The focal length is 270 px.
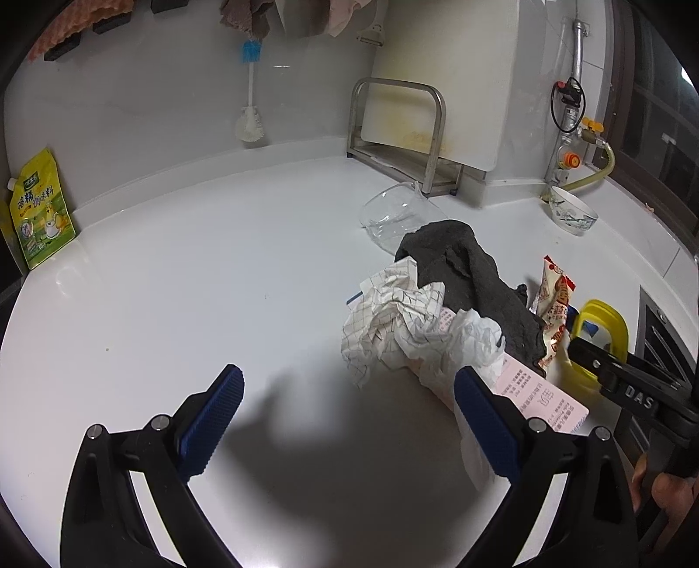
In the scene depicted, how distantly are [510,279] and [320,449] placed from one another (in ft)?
0.807

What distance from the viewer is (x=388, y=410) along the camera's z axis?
15.0cm

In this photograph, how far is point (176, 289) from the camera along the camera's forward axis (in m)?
0.204

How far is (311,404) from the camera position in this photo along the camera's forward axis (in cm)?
14.8

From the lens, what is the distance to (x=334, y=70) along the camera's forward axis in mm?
351

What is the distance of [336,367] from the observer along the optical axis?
16.8cm

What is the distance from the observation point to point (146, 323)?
0.568ft

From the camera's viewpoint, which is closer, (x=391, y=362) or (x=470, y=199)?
(x=391, y=362)

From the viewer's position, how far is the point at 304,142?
43.2 centimetres

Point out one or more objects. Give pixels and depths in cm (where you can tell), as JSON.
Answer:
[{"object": "pink printed slip", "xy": [542, 393], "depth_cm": 12.2}, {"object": "white counter", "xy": [197, 284], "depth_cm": 21.0}, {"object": "white tissue", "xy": [463, 341], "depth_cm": 12.6}, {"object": "metal rack", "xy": [420, 131], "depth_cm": 32.7}, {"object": "yellow pouch", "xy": [42, 214]}, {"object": "clear glass bowl", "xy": [393, 214]}]

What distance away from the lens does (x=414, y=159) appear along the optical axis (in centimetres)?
40.5

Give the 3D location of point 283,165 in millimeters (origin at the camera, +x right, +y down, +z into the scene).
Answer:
(-118, -230, 432)

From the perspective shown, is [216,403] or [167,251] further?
[167,251]

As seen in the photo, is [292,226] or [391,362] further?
[292,226]

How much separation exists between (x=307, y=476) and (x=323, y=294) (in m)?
0.137

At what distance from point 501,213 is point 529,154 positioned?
168 millimetres

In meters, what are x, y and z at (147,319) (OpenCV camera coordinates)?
(-0.169, 0.022, 0.176)

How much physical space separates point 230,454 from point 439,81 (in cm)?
45.5
